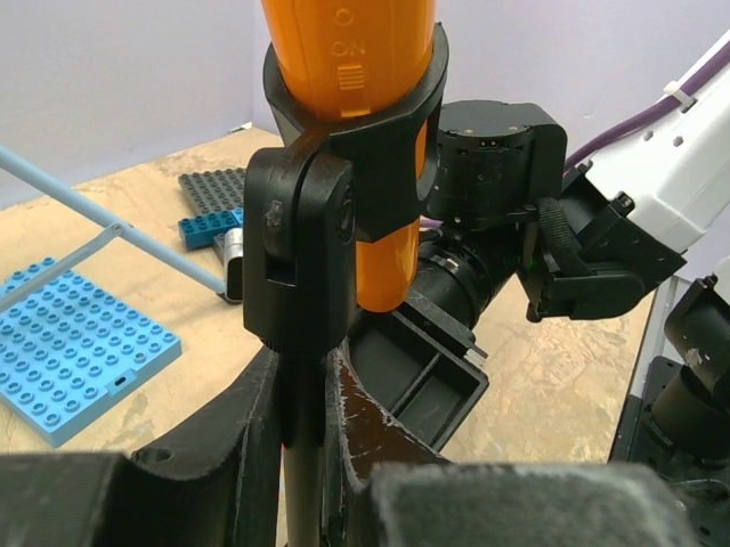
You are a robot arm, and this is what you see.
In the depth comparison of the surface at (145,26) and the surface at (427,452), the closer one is the surface at (427,452).
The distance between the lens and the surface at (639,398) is 48.3 centimeters.
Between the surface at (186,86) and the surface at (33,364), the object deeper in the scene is the surface at (186,86).
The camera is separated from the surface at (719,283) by 36.4 centimeters.
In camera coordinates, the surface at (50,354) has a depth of 38.7 centimeters.
